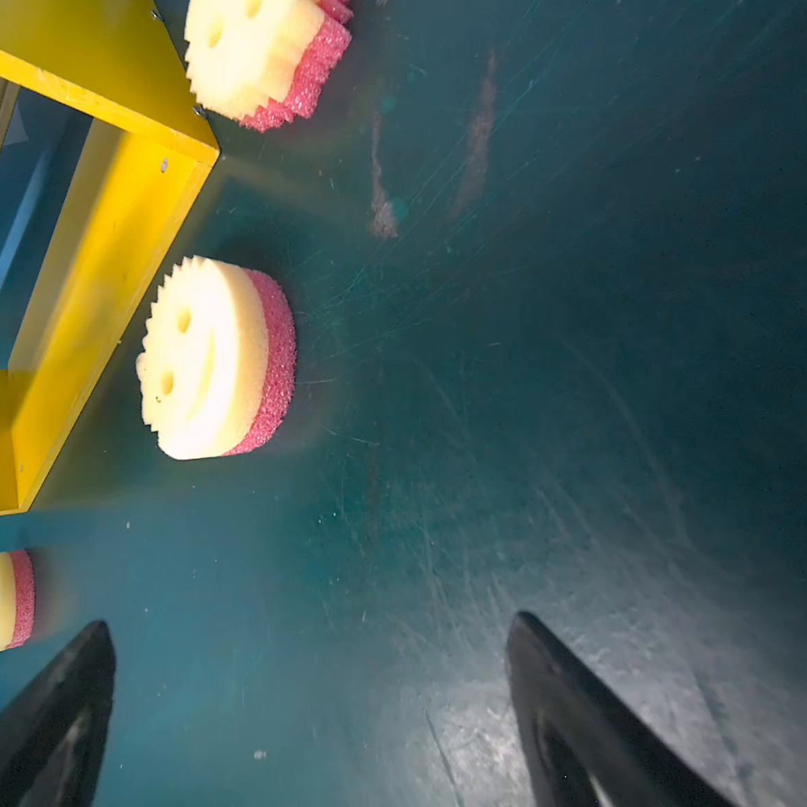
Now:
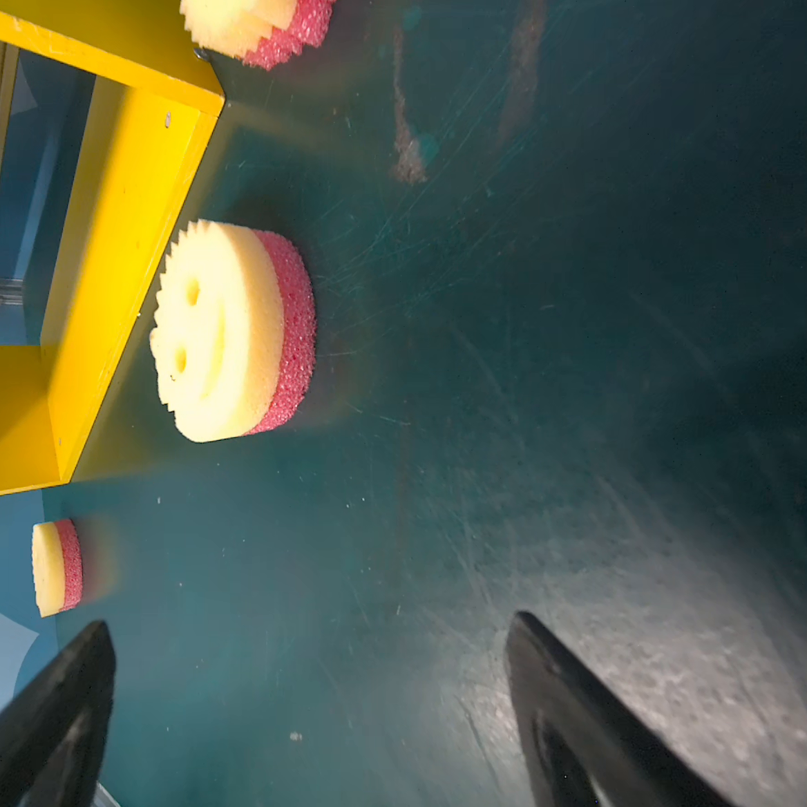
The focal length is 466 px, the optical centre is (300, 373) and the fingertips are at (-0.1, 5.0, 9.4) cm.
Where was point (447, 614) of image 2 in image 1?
[408, 616]
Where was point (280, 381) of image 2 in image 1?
[262, 404]
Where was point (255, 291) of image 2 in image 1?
[245, 321]
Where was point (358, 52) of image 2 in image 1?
[342, 126]
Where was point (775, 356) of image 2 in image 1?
[660, 386]
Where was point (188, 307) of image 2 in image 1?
[179, 334]
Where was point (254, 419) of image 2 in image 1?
[236, 439]
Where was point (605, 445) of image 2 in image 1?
[539, 459]
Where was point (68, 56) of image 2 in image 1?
[83, 104]
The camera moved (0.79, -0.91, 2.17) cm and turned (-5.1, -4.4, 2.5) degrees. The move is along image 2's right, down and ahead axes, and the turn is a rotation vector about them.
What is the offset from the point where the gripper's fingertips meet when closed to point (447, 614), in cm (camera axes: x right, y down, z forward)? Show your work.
Same point in image 1: (408, 616)
Lens distortion: small
Without the rotation = (408, 616) rotated by (5.1, 4.4, -2.5) degrees = (451, 564)
Disparity in y = 564 - 614 = -50 px
Pixels from centre = 564 - 373 = 191 px
Depth = (focal length * move down - pixels from centre * move ahead) / disparity = (466 * (-0.91) - 191 * 2.17) / (-50) = (-424.06 - 414.47) / (-50) = -838.53 / (-50) = 16.8 cm
Right of the camera: about 5.3 cm
Down from the camera: about 8.2 cm
From the fingertips = (right, down, depth) - fingertips = (5.3, 8.2, 16.8) - (-0.1, 5.0, 9.4) = (5.4, 3.2, 7.4) cm
Is that point where the fingertips would close? no
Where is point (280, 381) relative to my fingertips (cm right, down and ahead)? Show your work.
Same point in image 1: (262, 404)
Lens distortion: small
Without the rotation = (262, 404) rotated by (5.1, 4.4, -2.5) degrees = (298, 363)
Disparity in x = 298 - 280 = 18 px
Pixels from centre = 298 - 300 = -2 px
Depth = (focal length * move right - pixels from centre * move ahead) / disparity = (466 * 0.79 - (-2) * 2.17) / 18 = (368.14 - (-4.34)) / 18 = 372.48 / 18 = 20.7 cm
Right of the camera = (x - centre x) * depth / focal length = (280 - 300) * 20.7 / 466 = -0.9 cm
Down from the camera = (y - centre y) * depth / focal length = (381 - 373) * 20.7 / 466 = 0.4 cm
From the fingertips = (right, down, depth) - fingertips = (-0.9, 0.4, 20.7) - (-0.1, 5.0, 9.4) = (-0.8, -4.6, 11.3) cm
Is that point where the fingertips would close? no
